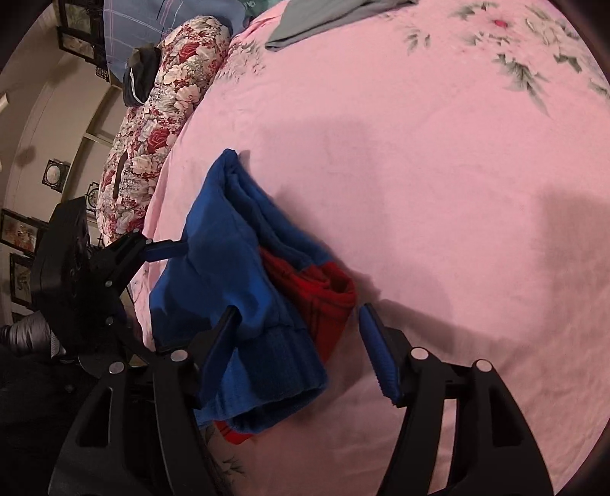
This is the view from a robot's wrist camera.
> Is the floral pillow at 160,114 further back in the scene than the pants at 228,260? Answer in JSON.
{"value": true}
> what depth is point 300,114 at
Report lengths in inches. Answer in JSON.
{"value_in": 8.1}
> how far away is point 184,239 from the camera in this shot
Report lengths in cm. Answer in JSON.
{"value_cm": 21.5}
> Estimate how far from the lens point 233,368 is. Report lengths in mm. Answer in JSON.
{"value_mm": 107}
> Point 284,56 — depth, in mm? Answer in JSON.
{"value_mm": 269}
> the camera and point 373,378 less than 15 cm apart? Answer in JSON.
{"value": true}
